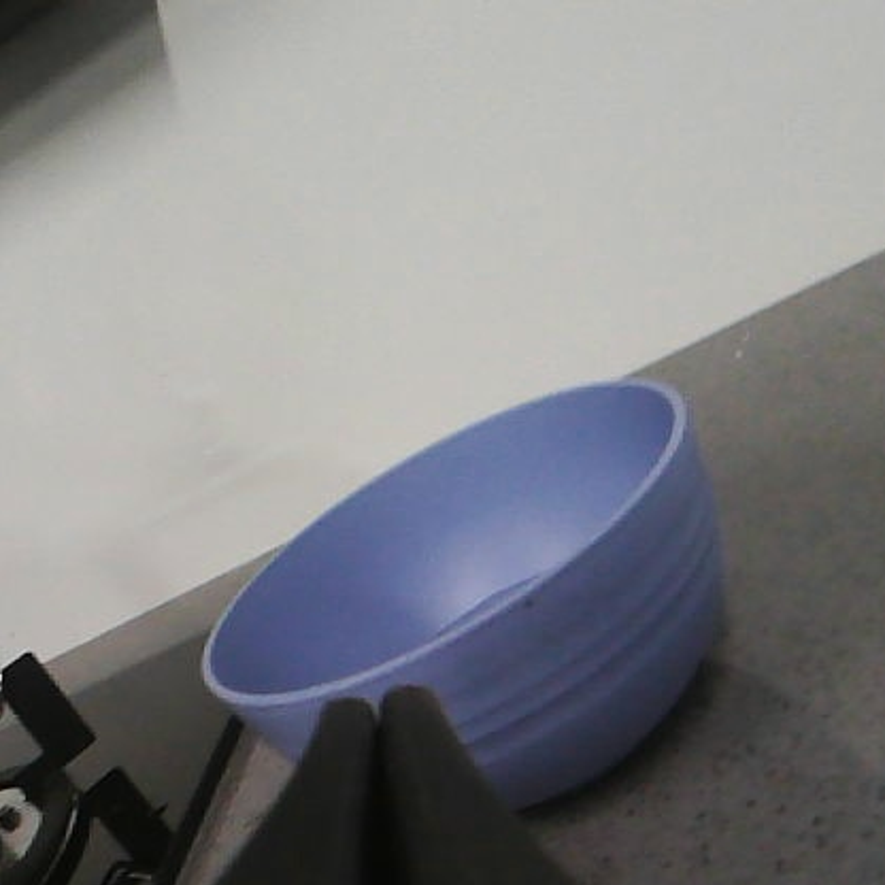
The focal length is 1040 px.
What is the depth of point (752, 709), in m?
0.264
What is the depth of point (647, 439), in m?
0.296
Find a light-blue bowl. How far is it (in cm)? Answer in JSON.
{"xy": [539, 498], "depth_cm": 34.5}
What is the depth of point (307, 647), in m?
0.329
